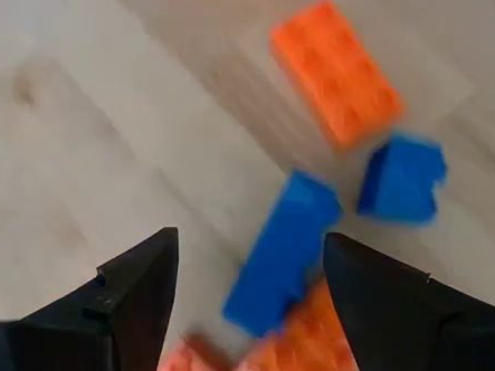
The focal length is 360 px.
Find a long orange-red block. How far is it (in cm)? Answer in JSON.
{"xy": [335, 72], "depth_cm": 15.6}
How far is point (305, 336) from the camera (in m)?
0.14
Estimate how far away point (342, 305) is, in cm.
9.8
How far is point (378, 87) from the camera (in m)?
0.15
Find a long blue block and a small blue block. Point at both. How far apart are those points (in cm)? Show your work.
Long blue block: pixel (279, 253), depth ≈ 13.7 cm
Small blue block: pixel (403, 181), depth ≈ 13.5 cm
Offset in the image plane ≈ 5.3 cm
Depth offset = 13.7 - 13.5 = 0.2 cm
Straight-line distance = sqrt(offset in the image plane^2 + depth offset^2) = sqrt(5.3^2 + 0.2^2) = 5.3 cm
